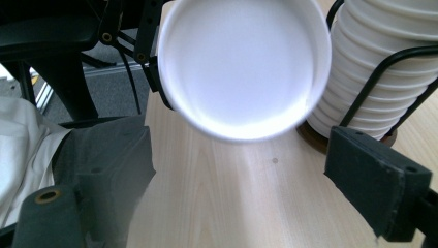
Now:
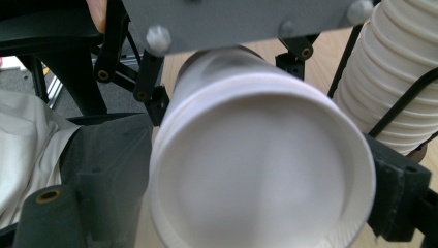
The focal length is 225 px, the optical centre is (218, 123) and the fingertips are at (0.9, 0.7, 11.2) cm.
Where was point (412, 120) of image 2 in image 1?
[378, 105]
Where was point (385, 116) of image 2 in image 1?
[354, 102]
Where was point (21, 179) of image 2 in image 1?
[14, 179]
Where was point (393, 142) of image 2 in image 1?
[364, 127]
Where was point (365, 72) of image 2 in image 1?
[338, 67]
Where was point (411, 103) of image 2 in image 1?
[375, 89]
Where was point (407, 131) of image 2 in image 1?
[375, 116]
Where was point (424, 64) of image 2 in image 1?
[381, 53]
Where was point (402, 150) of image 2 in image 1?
[374, 135]
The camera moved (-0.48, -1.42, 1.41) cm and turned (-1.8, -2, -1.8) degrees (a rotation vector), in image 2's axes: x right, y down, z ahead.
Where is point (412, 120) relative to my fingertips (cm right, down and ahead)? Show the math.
In image 1: (378, 105)
Lens distortion: small
Without the rotation = (378, 105) rotated by (1.8, 2, 1.8) degrees = (391, 103)
Disparity in x = 391 - 412 = -21 px
Pixels from centre = 391 - 218 = 173 px
Depth = (focal length × move right - pixels from centre × move ahead) / disparity = (225 × (-0.48) - 173 × 1.41) / (-21) = (-108 - 243.93) / (-21) = -351.93 / (-21) = 16.8 cm
Right of the camera = (x - centre x) × depth / focal length = (412 - 218) × 16.8 / 225 = 14.5 cm
Down from the camera = (y - centre y) × depth / focal length = (120 - 123) × 16.8 / 225 = -0.2 cm
From the fingertips = (right, down, depth) - fingertips = (14.5, -0.2, 16.8) - (0.9, 0.7, 11.2) = (13.6, -0.9, 5.6) cm
Would closing now pinch that exact spot? no
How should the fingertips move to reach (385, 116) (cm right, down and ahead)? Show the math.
In image 1: (354, 102)
Lens distortion: small
Without the rotation = (354, 102) rotated by (1.8, 2, 1.8) degrees = (366, 99)
Disparity in x = 366 - 385 = -19 px
Pixels from centre = 366 - 218 = 148 px
Depth = (focal length × move right - pixels from centre × move ahead) / disparity = (225 × (-0.48) - 148 × 1.41) / (-19) = (-108 - 208.68) / (-19) = -316.68 / (-19) = 16.7 cm
Right of the camera = (x - centre x) × depth / focal length = (385 - 218) × 16.7 / 225 = 12.4 cm
Down from the camera = (y - centre y) × depth / focal length = (116 - 123) × 16.7 / 225 = -0.5 cm
From the fingertips = (right, down, depth) - fingertips = (12.4, -0.5, 16.7) - (0.9, 0.7, 11.2) = (11.5, -1.2, 5.5) cm
Would closing now pinch that exact spot? no
